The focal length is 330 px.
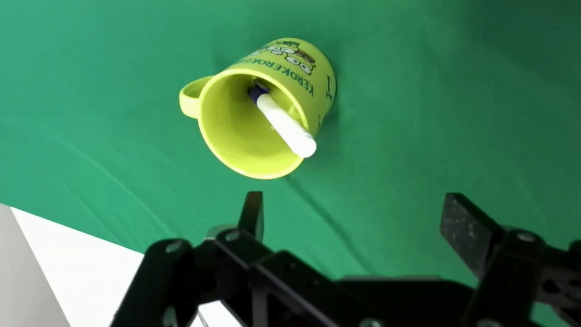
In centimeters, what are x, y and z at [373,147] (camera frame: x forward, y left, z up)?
(32.1, -7.8, 1.7)

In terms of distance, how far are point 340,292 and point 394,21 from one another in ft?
0.781

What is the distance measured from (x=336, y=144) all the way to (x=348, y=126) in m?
0.024

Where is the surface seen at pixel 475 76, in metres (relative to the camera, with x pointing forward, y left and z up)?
(0.261, -0.143, 0.069)

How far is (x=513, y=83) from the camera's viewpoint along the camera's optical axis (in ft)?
0.836

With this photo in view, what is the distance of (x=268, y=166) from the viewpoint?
265mm

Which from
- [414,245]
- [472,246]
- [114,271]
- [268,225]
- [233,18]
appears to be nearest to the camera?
[472,246]

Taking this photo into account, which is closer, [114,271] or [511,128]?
[511,128]

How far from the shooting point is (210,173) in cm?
40.6

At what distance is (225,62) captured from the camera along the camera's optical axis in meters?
0.323

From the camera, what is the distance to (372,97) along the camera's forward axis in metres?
0.295

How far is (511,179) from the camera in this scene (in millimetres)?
294

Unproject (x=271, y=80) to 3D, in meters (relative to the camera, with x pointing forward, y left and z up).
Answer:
(0.214, 0.013, 0.054)

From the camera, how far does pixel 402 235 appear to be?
1.193 ft

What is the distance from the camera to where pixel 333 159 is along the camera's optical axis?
0.341 meters

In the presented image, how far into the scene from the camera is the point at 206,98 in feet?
0.789

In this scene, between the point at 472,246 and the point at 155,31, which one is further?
the point at 155,31

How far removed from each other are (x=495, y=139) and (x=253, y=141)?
0.205 meters

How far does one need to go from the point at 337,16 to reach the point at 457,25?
0.297ft

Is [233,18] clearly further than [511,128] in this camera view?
Yes

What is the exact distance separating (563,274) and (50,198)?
0.667 meters

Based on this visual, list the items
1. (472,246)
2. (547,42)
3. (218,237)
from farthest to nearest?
(547,42) > (472,246) > (218,237)

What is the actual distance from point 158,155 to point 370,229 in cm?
27.4
